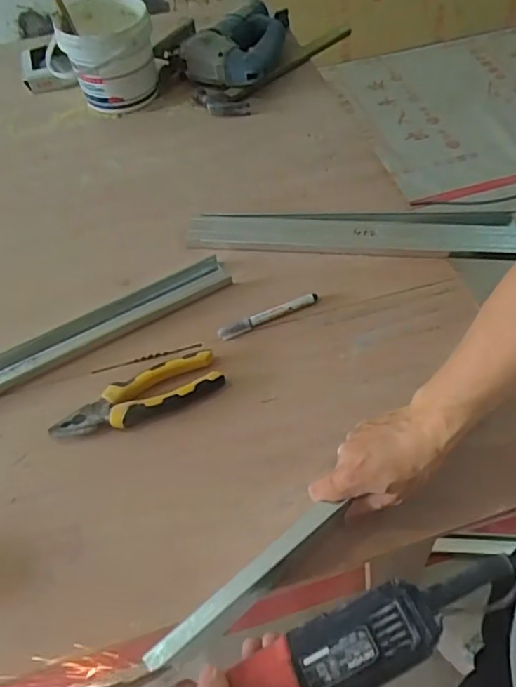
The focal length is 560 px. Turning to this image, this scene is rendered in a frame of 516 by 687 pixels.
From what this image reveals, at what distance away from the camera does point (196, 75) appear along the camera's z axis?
0.942 meters

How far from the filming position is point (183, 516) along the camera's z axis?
1.897ft

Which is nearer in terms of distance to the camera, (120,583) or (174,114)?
(120,583)

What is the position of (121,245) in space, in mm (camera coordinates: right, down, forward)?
(-193, -140, 792)

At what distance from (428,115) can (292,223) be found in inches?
63.23

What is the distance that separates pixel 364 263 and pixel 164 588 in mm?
451

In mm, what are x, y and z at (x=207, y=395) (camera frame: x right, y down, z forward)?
(-56, 58, 633)

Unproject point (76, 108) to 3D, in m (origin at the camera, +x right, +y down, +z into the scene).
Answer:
(-0.311, -0.405, 0.949)

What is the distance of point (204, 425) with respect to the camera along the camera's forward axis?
62.3 cm

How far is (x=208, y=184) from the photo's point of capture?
0.834 m

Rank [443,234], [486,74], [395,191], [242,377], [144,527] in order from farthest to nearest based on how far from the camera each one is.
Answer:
[486,74] > [395,191] > [443,234] > [242,377] > [144,527]

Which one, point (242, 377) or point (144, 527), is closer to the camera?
point (144, 527)

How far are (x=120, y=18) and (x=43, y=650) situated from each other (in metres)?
0.913

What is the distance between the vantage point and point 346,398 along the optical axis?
0.629m

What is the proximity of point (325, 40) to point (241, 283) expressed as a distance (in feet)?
1.872

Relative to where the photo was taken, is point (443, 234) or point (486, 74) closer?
point (443, 234)

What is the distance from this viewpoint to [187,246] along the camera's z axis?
0.774m

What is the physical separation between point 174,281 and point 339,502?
36.3 cm

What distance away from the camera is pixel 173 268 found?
2.485 ft

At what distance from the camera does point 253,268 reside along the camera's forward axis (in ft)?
2.439

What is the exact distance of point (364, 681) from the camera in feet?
1.239

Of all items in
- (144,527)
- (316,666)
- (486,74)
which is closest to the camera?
(316,666)

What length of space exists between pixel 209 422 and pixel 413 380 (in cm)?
23.5
